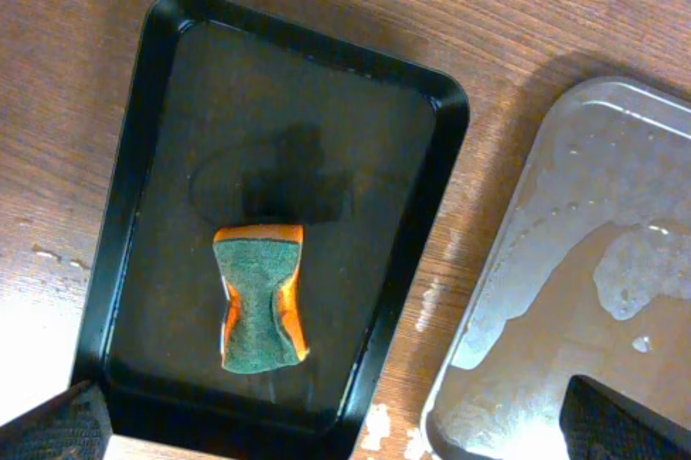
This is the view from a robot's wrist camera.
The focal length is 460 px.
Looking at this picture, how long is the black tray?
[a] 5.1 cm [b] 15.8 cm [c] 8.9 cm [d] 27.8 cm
d
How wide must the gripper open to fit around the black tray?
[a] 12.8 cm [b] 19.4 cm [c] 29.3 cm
b
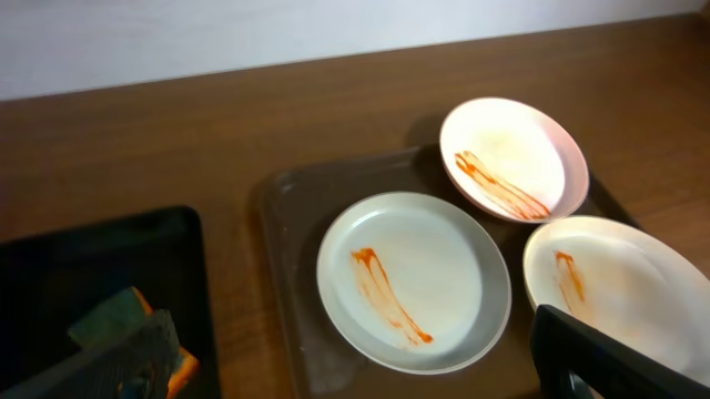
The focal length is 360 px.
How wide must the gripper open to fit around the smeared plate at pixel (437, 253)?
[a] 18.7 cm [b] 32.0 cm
a
